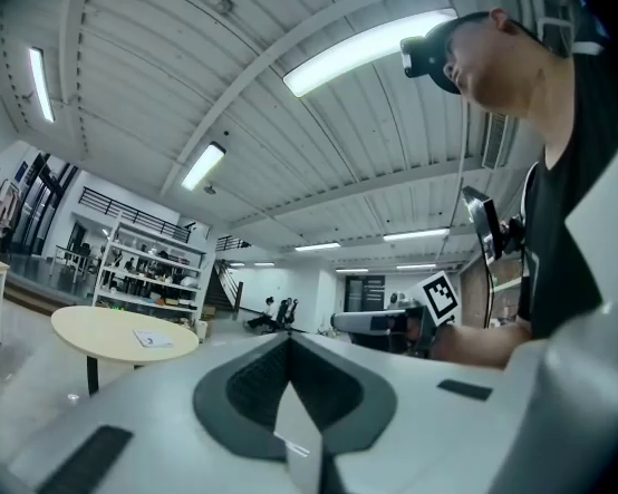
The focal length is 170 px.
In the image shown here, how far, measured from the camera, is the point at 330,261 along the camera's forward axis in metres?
6.494

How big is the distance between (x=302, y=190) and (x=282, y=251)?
312.3 cm

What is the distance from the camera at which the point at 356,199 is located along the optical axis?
284.0 centimetres

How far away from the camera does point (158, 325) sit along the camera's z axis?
976 millimetres

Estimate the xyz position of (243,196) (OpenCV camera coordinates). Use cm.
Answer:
(-126.0, -99.2, 306.4)

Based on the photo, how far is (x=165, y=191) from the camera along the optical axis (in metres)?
2.560

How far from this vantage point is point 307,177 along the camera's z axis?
247.5cm

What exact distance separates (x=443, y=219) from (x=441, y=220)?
0.066 metres

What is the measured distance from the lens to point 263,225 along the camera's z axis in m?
4.208

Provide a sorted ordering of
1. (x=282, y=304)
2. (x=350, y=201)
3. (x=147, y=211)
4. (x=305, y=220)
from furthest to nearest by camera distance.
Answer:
(x=147, y=211) > (x=282, y=304) > (x=305, y=220) > (x=350, y=201)

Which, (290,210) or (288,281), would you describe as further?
(288,281)

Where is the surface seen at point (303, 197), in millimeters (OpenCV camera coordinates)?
(-83, -888, 2977)

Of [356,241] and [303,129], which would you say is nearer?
[303,129]

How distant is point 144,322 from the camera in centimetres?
89.0

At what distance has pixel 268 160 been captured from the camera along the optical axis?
2158 millimetres

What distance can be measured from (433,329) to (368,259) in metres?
6.192

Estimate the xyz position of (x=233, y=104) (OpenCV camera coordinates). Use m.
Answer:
(-0.745, -1.503, 1.343)

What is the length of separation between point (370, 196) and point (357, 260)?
378.3cm

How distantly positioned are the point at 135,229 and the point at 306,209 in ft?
10.871

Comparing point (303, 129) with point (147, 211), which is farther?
point (147, 211)

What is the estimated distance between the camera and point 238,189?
110.95 inches

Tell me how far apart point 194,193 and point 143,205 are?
6491mm

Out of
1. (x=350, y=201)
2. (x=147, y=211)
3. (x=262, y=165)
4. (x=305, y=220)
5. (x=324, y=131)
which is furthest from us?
(x=147, y=211)
